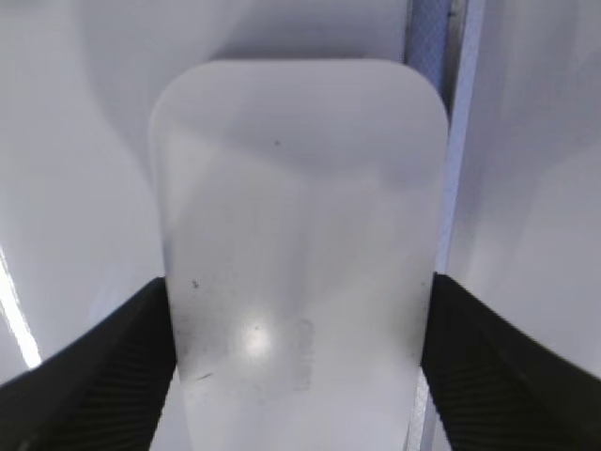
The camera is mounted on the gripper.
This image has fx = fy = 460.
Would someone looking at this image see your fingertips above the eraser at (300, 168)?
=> No.
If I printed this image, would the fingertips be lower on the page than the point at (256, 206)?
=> Yes.
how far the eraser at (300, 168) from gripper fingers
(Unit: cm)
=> It measures 4.3 cm.
